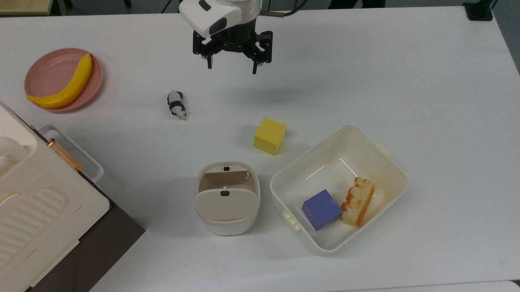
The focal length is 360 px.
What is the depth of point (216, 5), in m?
0.532
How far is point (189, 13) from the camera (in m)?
0.536
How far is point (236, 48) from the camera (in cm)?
66.8
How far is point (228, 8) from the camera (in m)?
0.530
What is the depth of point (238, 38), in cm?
60.8
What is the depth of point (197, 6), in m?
0.537
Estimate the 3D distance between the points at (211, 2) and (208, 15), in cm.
2.1
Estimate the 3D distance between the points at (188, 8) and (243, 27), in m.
0.095
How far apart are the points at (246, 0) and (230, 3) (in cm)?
2.4
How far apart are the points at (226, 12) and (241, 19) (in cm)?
3.5
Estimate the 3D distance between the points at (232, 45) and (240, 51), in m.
0.022
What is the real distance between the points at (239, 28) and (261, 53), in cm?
11.7
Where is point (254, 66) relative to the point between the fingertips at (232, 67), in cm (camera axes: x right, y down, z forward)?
4.7, 0.4, -2.5
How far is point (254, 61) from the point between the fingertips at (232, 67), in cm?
6.2
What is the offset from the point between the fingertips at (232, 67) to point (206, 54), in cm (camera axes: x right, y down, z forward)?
-4.5, -1.3, -4.9
